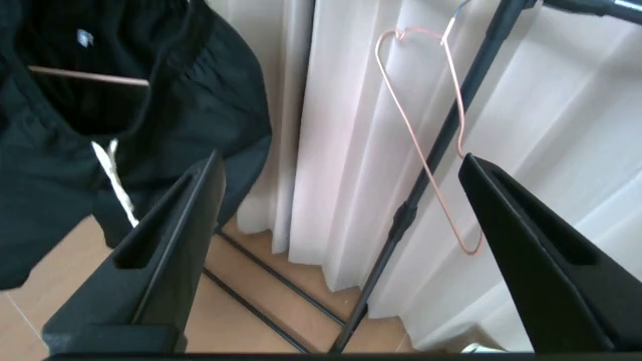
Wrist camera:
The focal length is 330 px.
Prompt: Say the depth of the surface at (342, 320). Answer in mm. Reply in plain English.
Response: It's 1218 millimetres away.

Prompt: How far is the surface at (377, 58) from the surface at (360, 174) in mm? Reply in plain English.
Response: Around 295 millimetres, point to point.

Prompt: I'd like the distance from the camera to the surface at (412, 37). Answer in mm. Reply in plain English.
Response: Looks like 564 millimetres.

Prompt: Quick sanity check: the surface at (294, 333) more than 3000 millimetres out from the camera? Reply YES or NO.
Response: NO

Prompt: Seen from the camera, which is farther off, the surface at (423, 99) or the surface at (360, 174)? Reply in plain English.
Response: The surface at (360, 174) lies farther out.

Prompt: Find the distance between the surface at (530, 179) and the camera. Answer in mm. Reply in plain English.
Response: Its depth is about 609 millimetres.

Prompt: Camera distance of the surface at (377, 58) in mm? Reply in plain English.
Response: The depth is 610 millimetres.

